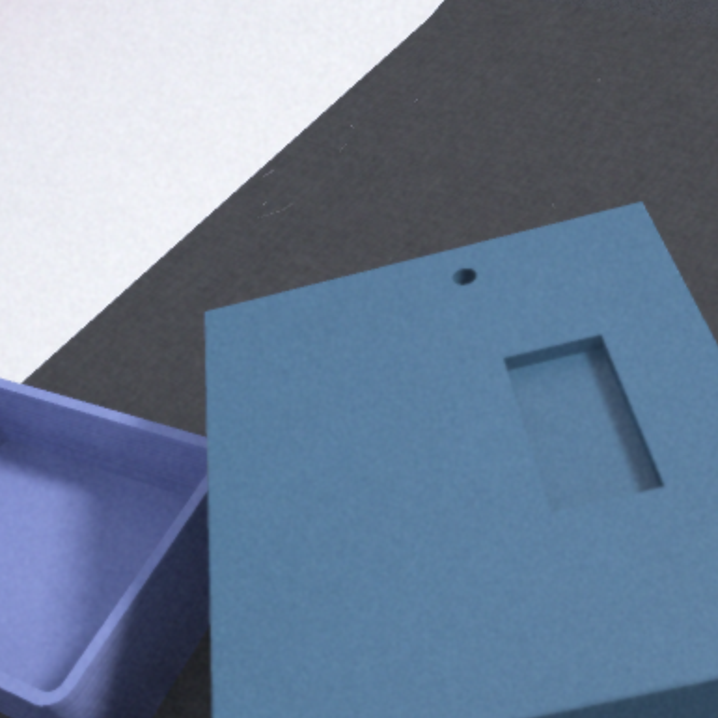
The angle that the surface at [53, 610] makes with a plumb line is 90 degrees.
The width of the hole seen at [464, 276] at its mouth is 0.6 cm.
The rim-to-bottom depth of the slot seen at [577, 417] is 0.5 cm.
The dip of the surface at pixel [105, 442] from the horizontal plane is 90 degrees.
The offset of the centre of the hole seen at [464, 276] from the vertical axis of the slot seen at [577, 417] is 5.7 cm.
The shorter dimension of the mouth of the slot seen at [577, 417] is 2.4 cm.
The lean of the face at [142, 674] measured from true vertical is 0 degrees.
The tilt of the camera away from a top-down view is 46 degrees.
